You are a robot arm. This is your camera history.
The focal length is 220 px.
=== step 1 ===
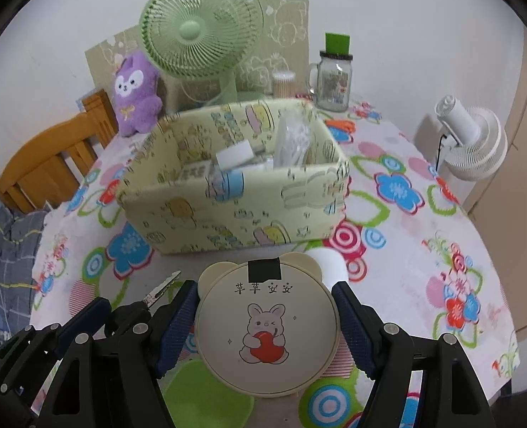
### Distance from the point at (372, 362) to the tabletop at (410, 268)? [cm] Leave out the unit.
18.5

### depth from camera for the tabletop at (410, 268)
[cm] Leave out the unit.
19.6

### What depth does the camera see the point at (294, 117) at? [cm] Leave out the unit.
25.0

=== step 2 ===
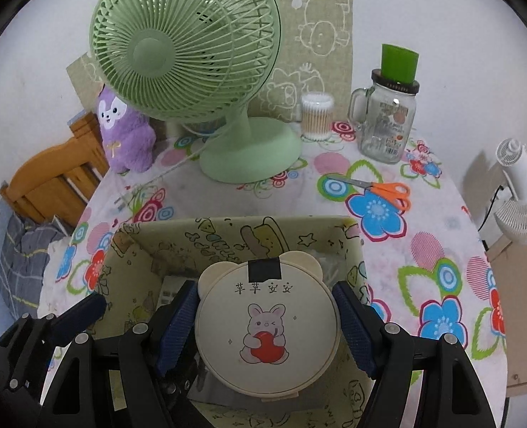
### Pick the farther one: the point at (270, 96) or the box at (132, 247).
point at (270, 96)

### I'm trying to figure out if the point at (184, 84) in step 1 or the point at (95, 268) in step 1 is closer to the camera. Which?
point at (95, 268) in step 1

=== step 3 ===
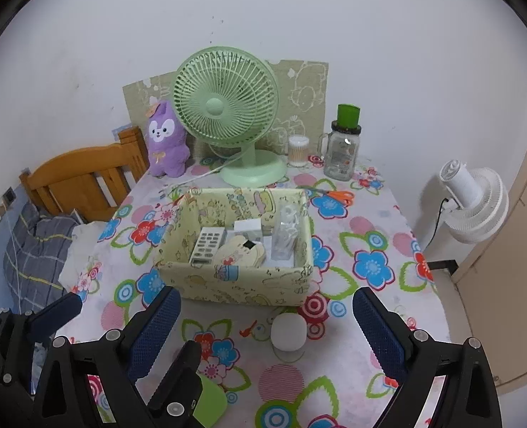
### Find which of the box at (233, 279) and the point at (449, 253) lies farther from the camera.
point at (449, 253)

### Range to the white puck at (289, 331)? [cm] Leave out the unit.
25.5

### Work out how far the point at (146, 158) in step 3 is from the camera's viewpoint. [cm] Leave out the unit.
64.1

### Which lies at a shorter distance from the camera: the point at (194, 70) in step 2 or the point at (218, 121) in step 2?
point at (194, 70) in step 2

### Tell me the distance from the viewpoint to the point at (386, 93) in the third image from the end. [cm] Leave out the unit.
53.7

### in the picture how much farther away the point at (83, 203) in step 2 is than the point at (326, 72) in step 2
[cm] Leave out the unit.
28.1

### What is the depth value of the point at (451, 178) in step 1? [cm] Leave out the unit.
81.9

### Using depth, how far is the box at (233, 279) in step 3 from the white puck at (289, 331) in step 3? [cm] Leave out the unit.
10.5

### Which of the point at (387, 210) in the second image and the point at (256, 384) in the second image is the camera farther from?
point at (387, 210) in the second image

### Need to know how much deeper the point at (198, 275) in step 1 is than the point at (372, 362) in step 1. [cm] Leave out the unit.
15.6

